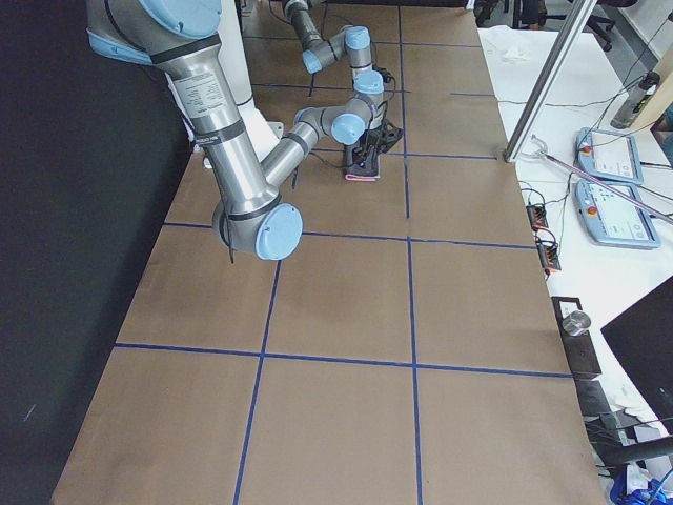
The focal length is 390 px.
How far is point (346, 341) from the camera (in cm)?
104.2
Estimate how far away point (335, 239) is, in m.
1.231
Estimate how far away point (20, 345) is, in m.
0.834
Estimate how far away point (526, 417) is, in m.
0.933
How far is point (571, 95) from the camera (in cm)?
186.4
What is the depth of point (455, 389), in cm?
97.1
